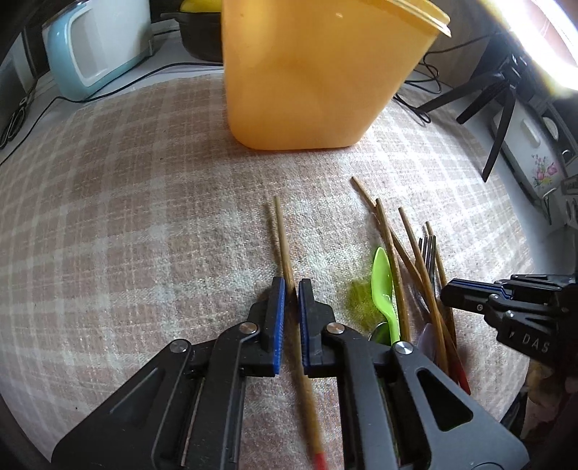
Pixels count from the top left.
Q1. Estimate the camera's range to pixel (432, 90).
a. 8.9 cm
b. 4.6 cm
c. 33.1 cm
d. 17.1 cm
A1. c

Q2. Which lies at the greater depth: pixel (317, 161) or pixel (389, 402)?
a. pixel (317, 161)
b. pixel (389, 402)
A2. a

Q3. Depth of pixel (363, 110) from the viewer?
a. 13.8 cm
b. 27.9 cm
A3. a

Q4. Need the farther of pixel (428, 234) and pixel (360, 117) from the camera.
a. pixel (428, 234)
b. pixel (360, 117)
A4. a

